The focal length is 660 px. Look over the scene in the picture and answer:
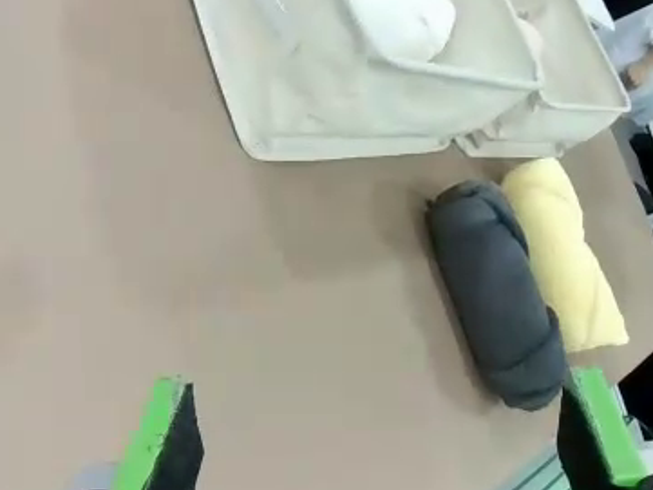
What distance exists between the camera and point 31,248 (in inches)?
13.44

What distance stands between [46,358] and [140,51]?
23.2 cm

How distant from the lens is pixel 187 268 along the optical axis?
0.411 m

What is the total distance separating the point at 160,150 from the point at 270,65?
0.101 metres

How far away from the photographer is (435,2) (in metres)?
0.622

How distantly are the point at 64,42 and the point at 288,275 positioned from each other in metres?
0.226

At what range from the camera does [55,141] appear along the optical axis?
375mm

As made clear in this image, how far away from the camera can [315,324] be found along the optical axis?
0.469 meters

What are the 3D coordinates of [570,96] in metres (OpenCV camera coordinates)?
(0.341, -0.207, 0.858)

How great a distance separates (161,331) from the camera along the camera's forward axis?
1.256ft

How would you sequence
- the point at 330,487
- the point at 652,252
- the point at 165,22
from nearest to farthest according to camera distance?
the point at 330,487, the point at 165,22, the point at 652,252

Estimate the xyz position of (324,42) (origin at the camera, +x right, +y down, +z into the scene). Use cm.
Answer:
(-0.2, -13.3, 41.7)

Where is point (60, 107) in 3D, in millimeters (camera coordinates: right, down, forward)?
(-169, -85, 385)

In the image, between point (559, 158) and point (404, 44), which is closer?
point (404, 44)

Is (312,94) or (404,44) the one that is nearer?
(312,94)

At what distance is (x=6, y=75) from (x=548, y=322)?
0.468 metres

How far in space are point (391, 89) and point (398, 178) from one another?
0.534ft

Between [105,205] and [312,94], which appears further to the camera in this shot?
[312,94]

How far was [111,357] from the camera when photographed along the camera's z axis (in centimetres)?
35.3

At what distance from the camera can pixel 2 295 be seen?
1.055ft

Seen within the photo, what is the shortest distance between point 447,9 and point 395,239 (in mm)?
254

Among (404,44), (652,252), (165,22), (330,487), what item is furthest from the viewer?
(652,252)

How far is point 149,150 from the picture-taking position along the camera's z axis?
0.421 metres
